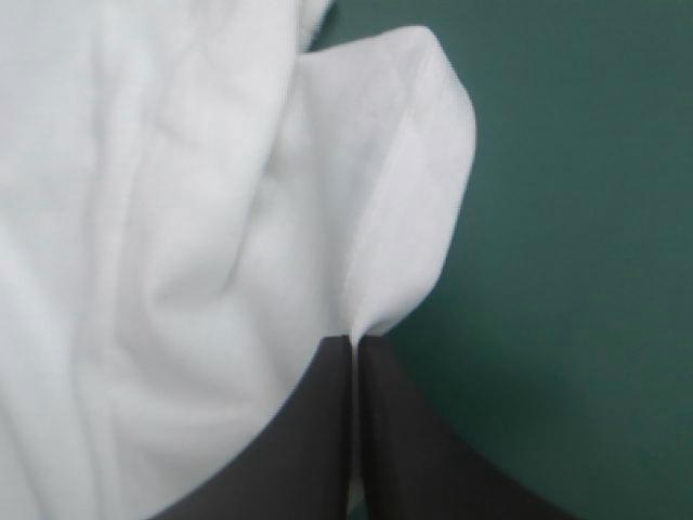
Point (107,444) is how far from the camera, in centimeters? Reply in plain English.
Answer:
The estimated depth of point (107,444) from the camera is 17.5 centimeters.
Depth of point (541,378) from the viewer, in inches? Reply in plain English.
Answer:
Point (541,378) lies at roughly 6.7 inches from the camera.
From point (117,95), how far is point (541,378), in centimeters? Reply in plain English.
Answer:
The segment joining point (117,95) and point (541,378) has a length of 17.2 centimeters.
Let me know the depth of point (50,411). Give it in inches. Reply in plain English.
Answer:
Point (50,411) has a depth from the camera of 7.1 inches.
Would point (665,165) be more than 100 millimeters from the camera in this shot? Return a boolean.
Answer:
True
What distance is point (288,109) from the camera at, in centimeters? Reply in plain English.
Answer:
Point (288,109) is at a depth of 18.2 centimeters.
